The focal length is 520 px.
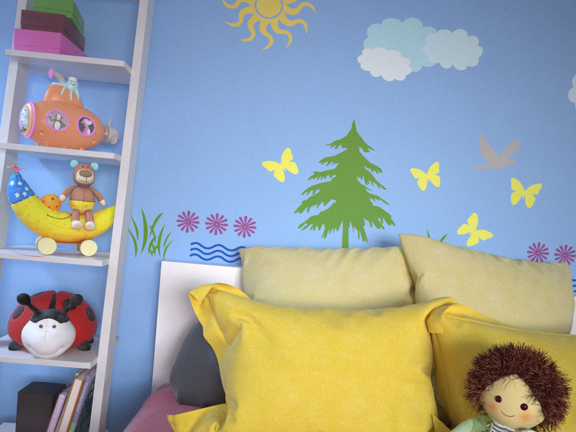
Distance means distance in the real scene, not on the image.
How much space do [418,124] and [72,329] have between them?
1274mm

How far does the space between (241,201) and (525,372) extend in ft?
3.51

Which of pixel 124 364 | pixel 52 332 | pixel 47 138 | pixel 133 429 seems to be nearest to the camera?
pixel 133 429

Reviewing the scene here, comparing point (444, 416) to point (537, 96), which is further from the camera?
point (537, 96)

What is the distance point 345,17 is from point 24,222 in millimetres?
1202

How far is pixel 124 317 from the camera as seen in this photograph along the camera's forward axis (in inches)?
70.0

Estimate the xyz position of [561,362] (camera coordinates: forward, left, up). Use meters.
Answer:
(1.15, -0.61, -0.33)

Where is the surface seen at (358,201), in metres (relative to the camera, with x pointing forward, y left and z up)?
(1.80, -0.24, 0.05)

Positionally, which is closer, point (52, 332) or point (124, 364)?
point (52, 332)

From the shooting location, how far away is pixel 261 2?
5.88 ft

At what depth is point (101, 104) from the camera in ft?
5.82

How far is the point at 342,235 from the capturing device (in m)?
1.80

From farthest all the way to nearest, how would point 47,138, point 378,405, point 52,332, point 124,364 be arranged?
1. point 124,364
2. point 47,138
3. point 52,332
4. point 378,405

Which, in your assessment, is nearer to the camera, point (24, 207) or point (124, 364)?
point (24, 207)

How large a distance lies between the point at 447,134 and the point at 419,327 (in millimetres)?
847

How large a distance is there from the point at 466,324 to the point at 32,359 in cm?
115

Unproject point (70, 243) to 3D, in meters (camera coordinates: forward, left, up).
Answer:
(1.56, 0.64, -0.08)

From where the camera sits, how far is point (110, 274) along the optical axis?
1529 millimetres

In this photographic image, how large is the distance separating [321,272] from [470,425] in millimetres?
592

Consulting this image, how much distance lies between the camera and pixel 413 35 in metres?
1.81

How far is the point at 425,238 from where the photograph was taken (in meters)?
1.58

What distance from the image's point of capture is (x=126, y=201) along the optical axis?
158 cm

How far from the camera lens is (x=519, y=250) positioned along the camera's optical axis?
1822mm
